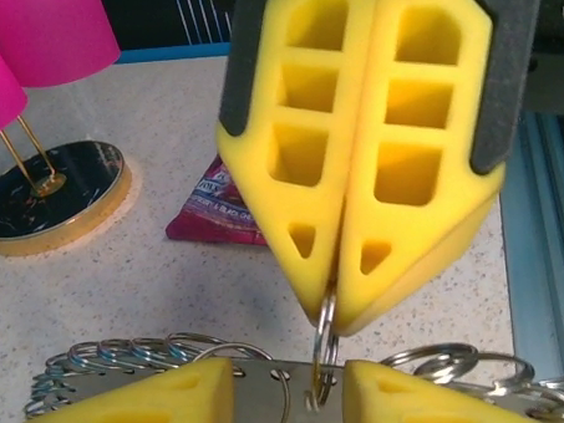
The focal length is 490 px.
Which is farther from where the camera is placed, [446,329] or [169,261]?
[169,261]

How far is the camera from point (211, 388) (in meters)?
0.077

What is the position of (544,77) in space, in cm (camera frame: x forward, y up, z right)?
(12.2, 3.4, 6.7)

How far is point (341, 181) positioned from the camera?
82mm

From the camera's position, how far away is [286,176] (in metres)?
0.095

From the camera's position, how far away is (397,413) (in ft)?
0.230

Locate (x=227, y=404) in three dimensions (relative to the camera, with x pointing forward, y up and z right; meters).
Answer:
(0.090, -0.036, -0.010)

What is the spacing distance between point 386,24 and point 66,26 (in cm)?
30.9

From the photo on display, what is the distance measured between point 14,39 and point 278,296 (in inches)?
9.88

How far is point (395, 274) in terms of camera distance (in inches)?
3.14

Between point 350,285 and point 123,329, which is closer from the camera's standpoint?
point 350,285

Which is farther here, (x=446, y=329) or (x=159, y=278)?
(x=159, y=278)

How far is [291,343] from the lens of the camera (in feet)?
1.028

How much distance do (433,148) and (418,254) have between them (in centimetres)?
1.7

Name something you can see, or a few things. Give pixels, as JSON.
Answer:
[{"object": "keyring", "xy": [321, 348]}]

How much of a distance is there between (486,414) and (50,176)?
0.492m

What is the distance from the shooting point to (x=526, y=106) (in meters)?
0.133

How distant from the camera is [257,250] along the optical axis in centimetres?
38.3
